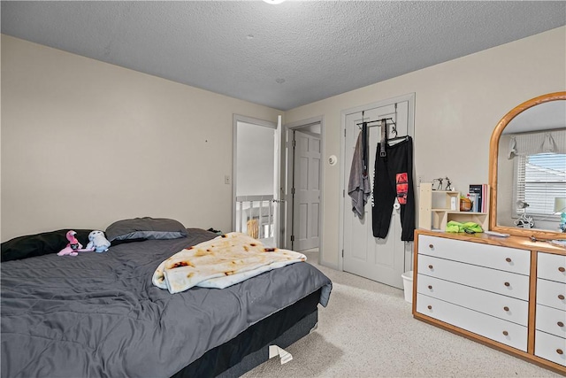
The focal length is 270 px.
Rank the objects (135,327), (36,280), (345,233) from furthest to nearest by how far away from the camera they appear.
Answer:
1. (345,233)
2. (36,280)
3. (135,327)

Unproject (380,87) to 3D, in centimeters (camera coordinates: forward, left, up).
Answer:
(329, -120, 125)

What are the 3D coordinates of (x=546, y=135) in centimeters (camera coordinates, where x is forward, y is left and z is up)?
(217, -215, 43)

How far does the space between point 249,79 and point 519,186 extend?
2903 millimetres

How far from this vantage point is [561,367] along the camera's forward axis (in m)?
1.71

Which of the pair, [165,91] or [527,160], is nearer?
[527,160]

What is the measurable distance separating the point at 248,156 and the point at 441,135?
10.1 ft

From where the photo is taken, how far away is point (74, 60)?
2672 millimetres

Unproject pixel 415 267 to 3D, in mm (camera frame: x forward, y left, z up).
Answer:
(2465, -1221, -727)

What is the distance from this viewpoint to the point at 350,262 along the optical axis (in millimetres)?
3654

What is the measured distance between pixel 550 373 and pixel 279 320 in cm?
181

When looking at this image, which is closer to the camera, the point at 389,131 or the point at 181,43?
the point at 181,43

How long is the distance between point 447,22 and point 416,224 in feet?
6.27

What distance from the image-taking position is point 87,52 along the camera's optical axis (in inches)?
104

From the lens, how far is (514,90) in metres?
2.32

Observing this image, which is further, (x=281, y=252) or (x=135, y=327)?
(x=281, y=252)

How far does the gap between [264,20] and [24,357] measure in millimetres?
2319

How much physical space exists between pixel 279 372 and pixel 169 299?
0.93 meters

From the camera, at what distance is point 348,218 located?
3.68m

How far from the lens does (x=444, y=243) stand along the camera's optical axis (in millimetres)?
2283

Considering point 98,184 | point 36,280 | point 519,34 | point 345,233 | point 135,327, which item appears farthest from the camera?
point 345,233

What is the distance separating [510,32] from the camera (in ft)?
7.19

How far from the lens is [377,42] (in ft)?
7.77
